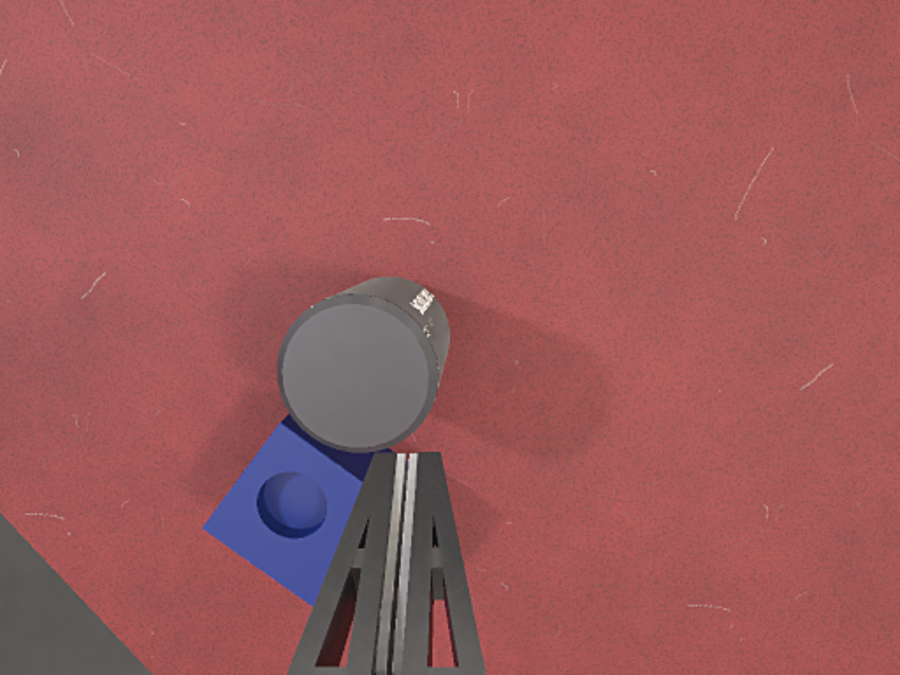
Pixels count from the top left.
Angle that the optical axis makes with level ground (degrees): 79°
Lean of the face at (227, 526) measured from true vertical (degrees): 90°
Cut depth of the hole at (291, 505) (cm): 1 cm
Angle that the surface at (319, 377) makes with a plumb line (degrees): 90°
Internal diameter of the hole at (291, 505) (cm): 4 cm
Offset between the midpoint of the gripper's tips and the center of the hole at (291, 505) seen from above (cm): 14 cm
